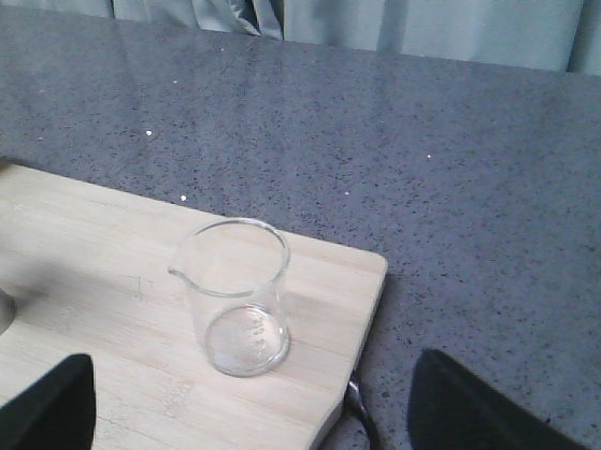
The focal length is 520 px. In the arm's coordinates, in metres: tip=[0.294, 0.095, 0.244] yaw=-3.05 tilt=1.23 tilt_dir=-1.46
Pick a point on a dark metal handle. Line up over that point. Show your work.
Dark metal handle: pixel (370, 438)
Spot straight below the gripper: below the image
Offset right in the image ≈ 0.039 m
Offset up in the image ≈ 0.055 m
Image right, in the arm's axes = (cos(yaw), sin(yaw)) = (cos(-3.05), sin(-3.05)) = (-0.996, -0.091)
Image up, in the arm's axes = (-sin(yaw), cos(yaw)) = (0.091, -0.996)
Move = offset right × image right + offset up × image up = 0.039 × (-0.996, -0.091) + 0.055 × (0.091, -0.996) = (-0.034, -0.058) m
Target = tip + move = (0.294, 0.095) + (-0.034, -0.058) = (0.260, 0.037) m
Distance to move = √((-0.034)² + (-0.058)²) = 0.067 m
Lined up to begin with (within 0.02 m)? 0.067 ≥ 0.02, so no
